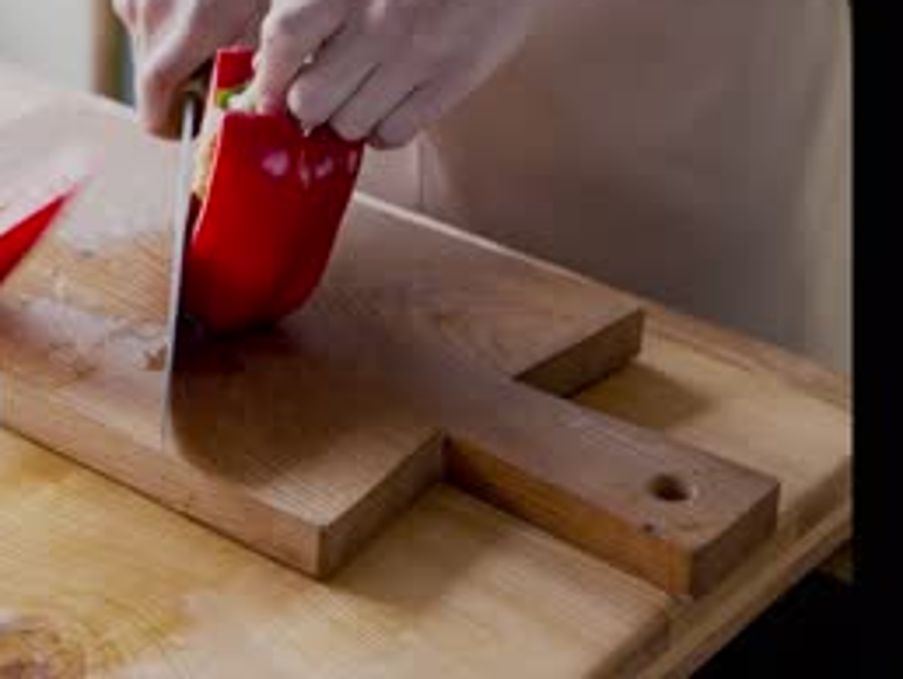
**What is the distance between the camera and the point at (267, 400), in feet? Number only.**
5.4

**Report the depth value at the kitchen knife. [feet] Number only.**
5.4

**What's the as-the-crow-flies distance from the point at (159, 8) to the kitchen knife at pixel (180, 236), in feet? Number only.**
0.7

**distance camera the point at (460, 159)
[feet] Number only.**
6.4

